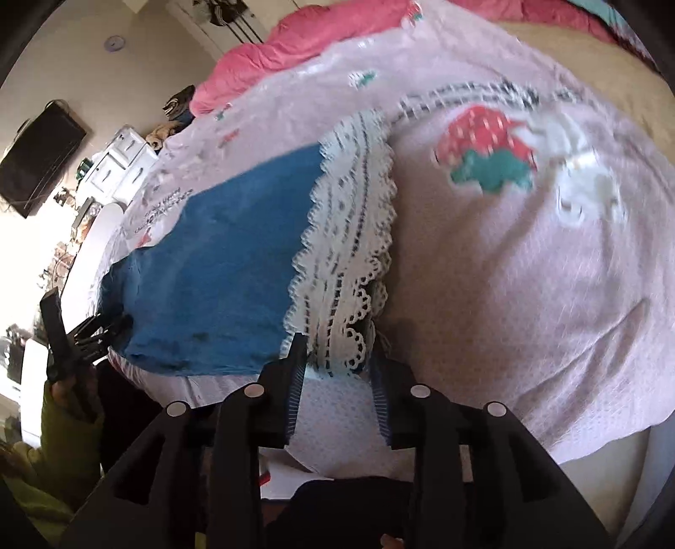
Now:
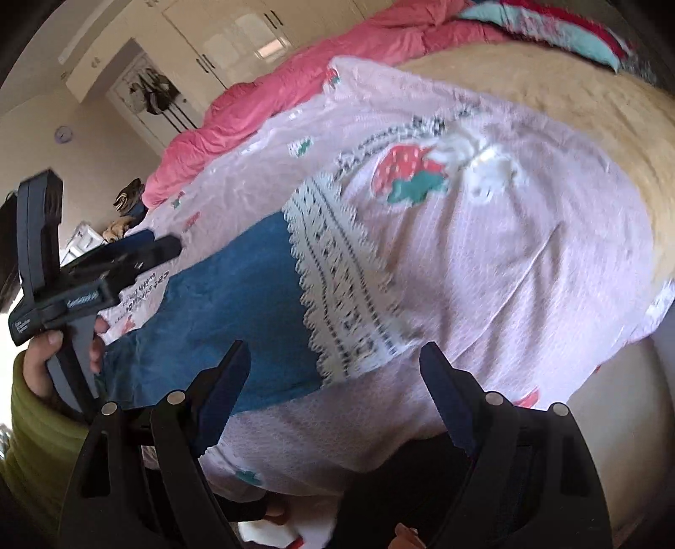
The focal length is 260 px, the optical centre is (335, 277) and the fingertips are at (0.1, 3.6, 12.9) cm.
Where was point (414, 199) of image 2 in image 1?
[486, 185]
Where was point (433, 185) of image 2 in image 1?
[515, 174]
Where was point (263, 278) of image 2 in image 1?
[274, 218]
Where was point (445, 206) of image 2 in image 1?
[523, 211]
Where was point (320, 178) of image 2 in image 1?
[368, 114]
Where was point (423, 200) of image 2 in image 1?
[497, 191]
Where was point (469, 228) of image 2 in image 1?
[544, 255]
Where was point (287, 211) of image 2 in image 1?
[324, 144]
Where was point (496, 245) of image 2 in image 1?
[568, 294]
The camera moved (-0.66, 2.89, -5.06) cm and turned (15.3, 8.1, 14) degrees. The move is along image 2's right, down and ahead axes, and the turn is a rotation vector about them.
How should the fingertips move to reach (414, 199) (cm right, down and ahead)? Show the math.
Same point in image 1: (486, 185)
Lens distortion: too large to triangulate
Depth by eye: about 20.2 cm
Right of the camera: about 6.6 cm
Down from the camera: about -6.5 cm
From the fingertips = (right, down, depth) - fingertips = (6.6, -6.5, 20.2) - (0.1, 3.6, 12.9) = (6.5, -10.1, 7.3) cm
Is that point where the fingertips would close? no
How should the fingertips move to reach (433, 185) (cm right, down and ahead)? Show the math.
Same point in image 1: (515, 174)
Lens distortion: too large to triangulate
Depth by eye: about 20.1 cm
Right of the camera: about 8.4 cm
Down from the camera: about -7.8 cm
From the fingertips = (right, down, depth) - fingertips = (8.4, -7.8, 20.1) - (0.1, 3.6, 12.9) = (8.3, -11.4, 7.2) cm
Is that point where the fingertips would close? no
